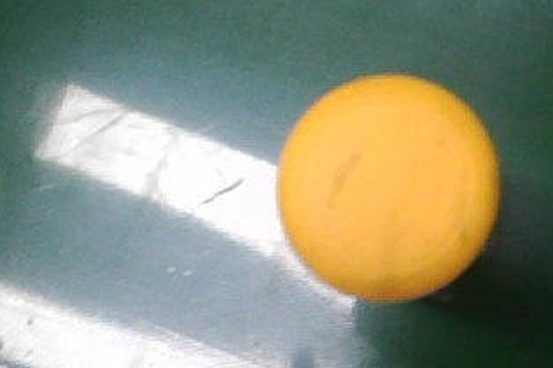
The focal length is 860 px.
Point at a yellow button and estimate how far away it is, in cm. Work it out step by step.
Location: (387, 184)
Opposite edges: (389, 76), (389, 300)
Span in pixels = 300 - 76 = 224 px
Real span ~ 4.0 cm
Depth = focal length * real span / span in pixels = 860 * 4.0 / 224 = 15.4 cm
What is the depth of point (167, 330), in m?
0.22
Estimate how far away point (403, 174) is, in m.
0.15
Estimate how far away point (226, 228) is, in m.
0.22
